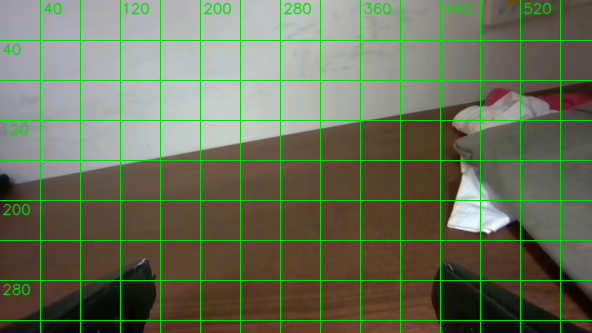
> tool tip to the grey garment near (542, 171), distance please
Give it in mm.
about 362 millimeters
